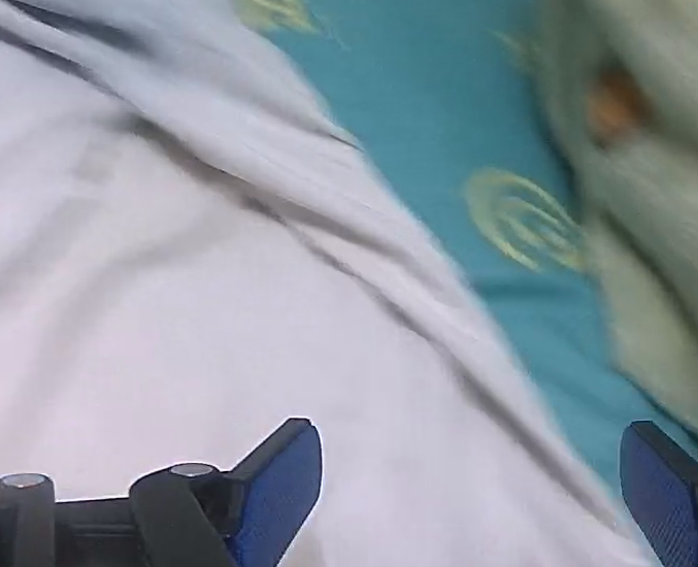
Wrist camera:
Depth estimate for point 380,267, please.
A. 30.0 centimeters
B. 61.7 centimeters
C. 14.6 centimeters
A
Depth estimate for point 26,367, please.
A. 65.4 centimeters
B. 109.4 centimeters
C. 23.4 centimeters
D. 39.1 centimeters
C
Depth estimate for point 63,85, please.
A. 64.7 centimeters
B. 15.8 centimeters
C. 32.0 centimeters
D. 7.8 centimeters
C
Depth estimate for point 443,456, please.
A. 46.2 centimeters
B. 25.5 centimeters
B
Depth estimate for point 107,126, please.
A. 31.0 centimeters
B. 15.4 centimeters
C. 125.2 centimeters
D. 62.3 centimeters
A
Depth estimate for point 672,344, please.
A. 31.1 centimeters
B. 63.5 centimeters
A
